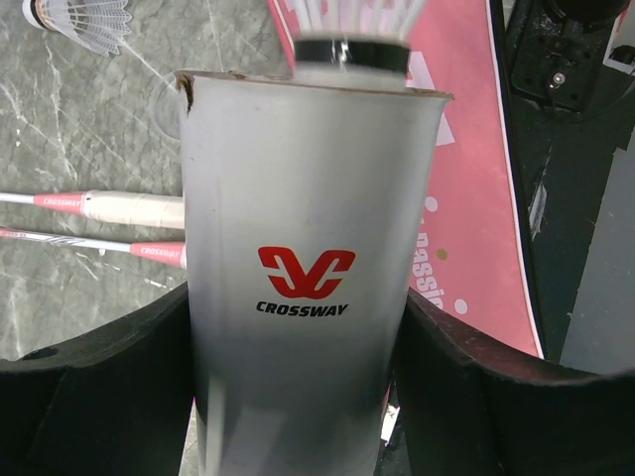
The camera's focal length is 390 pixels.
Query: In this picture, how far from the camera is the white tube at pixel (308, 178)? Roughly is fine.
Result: The estimated depth of the white tube at pixel (308, 178) from the camera is 75 mm.
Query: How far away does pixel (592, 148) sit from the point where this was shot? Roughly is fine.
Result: The distance from the camera to pixel (592, 148) is 323 mm.
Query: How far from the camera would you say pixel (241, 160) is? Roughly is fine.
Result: Pixel (241, 160) sits 76 mm from the camera.
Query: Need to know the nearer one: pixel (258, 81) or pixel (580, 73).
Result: From the camera's viewpoint, the closer of pixel (258, 81) and pixel (580, 73) is pixel (258, 81).
